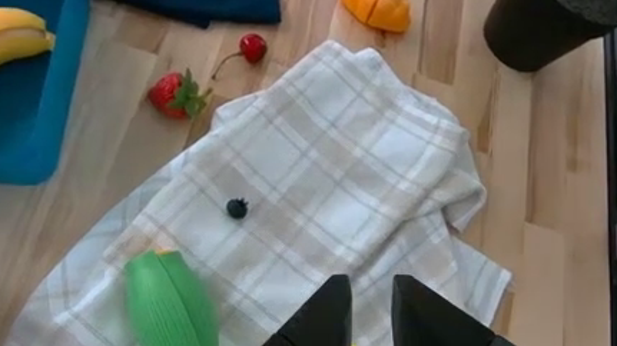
Compared with the jaws, the strawberry at (176, 97) is off to the left.
Before approaching the cherry at (252, 45), the arm must first move 8.3 cm to the left and 6.0 cm up.
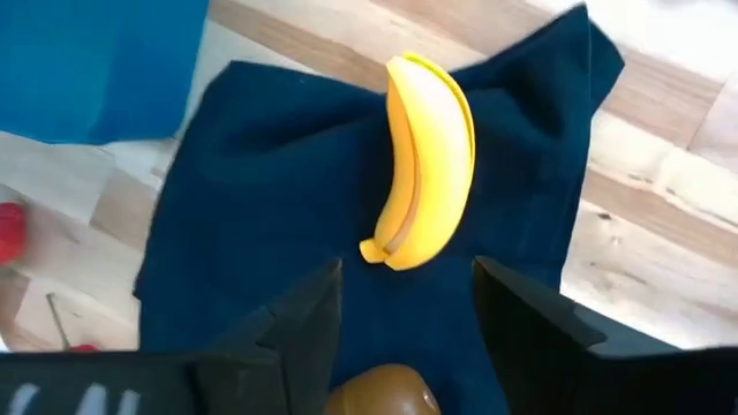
Compared with the jaws, the yellow banana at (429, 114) is off to the right.
Before approaching the navy cloth at (275, 191), the arm must first move 5.9 cm to the left and 0.0 cm up.
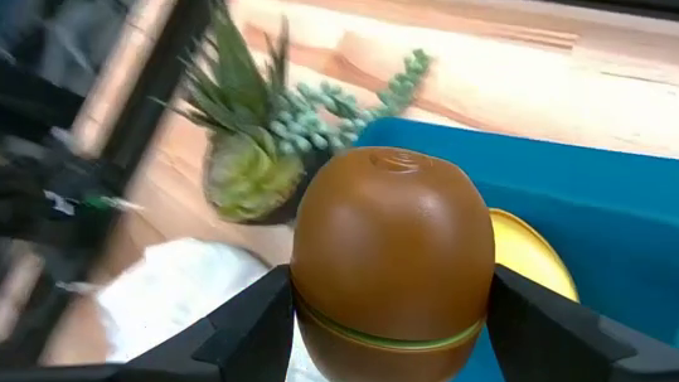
Before approaching the brown fruit at (393, 250), the arm must first move 0.3 cm to the left and 1.9 cm up.
